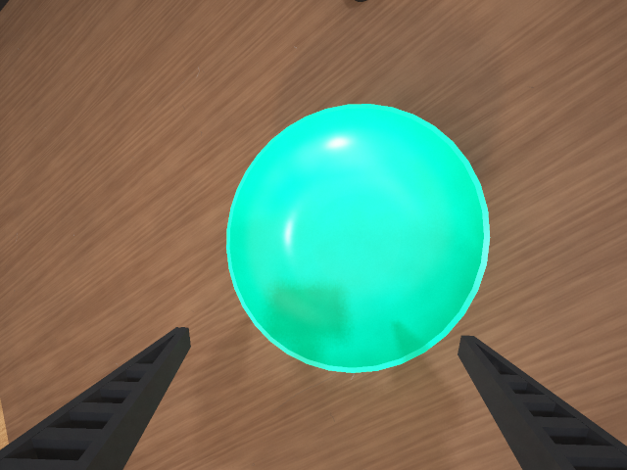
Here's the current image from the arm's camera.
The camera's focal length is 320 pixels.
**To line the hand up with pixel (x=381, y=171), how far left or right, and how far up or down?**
right: 4.5 cm and up: 3.6 cm

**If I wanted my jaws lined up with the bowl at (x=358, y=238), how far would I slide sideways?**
right: 2.8 cm

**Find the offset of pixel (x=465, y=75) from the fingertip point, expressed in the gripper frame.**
right: 10.6 cm, up: 10.4 cm and forward: 17.4 cm

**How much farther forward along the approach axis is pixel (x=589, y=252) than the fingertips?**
9.8 cm

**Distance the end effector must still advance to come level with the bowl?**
14.5 cm

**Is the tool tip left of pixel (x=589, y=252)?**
yes

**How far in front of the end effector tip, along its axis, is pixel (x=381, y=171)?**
15.7 cm

